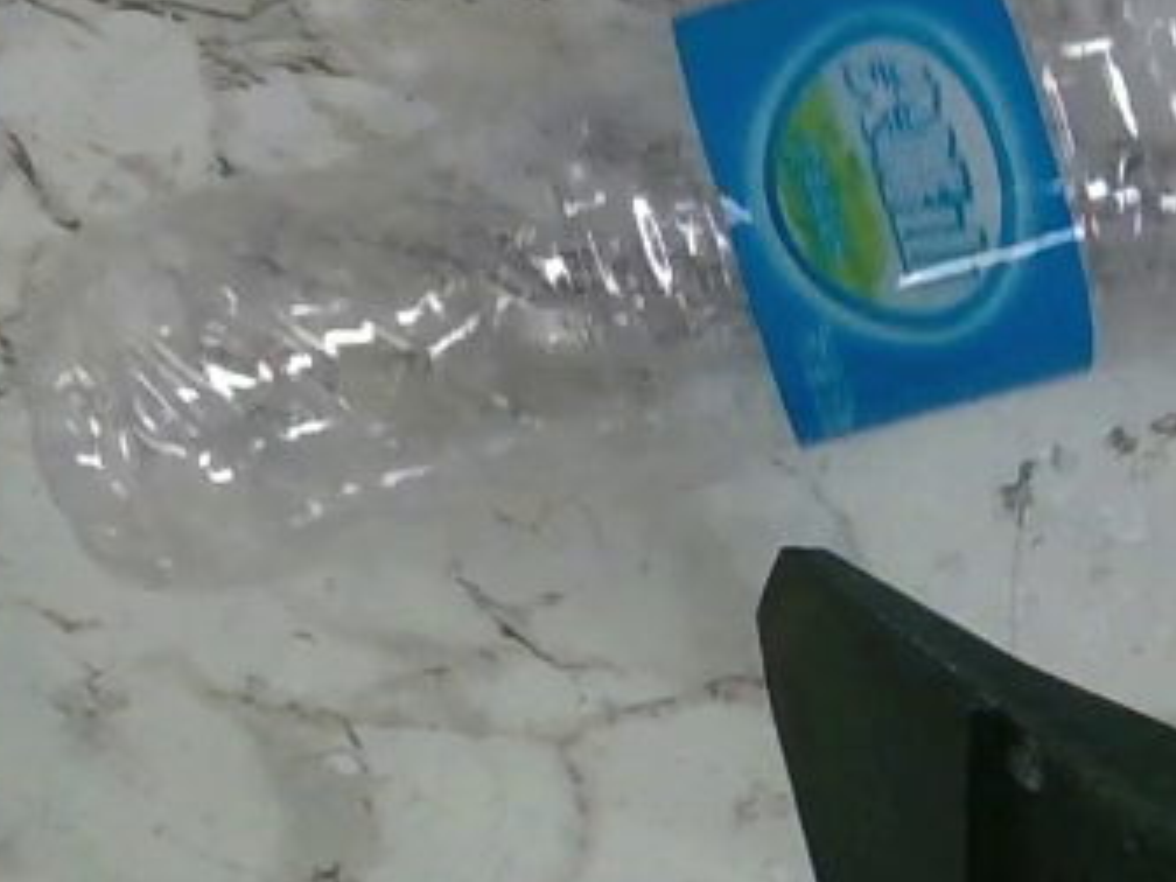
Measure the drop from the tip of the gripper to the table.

11.9 centimeters

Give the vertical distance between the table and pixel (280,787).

0.0 centimeters

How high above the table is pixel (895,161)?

6.2 centimeters

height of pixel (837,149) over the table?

6.2 centimeters

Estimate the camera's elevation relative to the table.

25.2 centimeters

